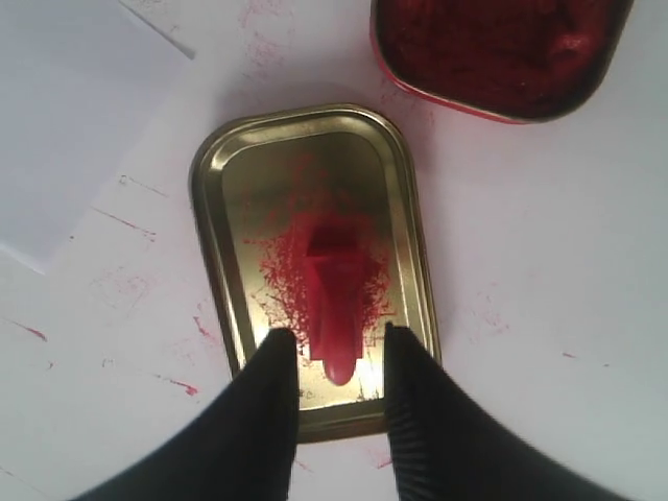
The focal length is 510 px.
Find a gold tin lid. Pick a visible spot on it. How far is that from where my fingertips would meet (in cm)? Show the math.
Where the fingertips would meet: pixel (339, 364), depth ≈ 12.0 cm
Gold tin lid: pixel (209, 209), depth ≈ 20.0 cm
Forward = object depth − fingertip depth = 20.0 − 12.0 = 8.0 cm
Right of the fingertips ≈ -5.0 cm
Down from the fingertips ≈ -3.9 cm
Total distance = √(forward² + right² + down²) = √(8.0² + (-5.0)² + (-3.9)²) = 10.2 cm
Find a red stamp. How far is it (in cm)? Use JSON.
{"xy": [336, 302], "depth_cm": 17.9}
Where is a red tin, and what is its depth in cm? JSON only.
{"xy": [491, 51], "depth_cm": 18.3}
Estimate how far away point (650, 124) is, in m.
0.197
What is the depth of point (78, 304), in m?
0.213
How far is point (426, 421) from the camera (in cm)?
7.8
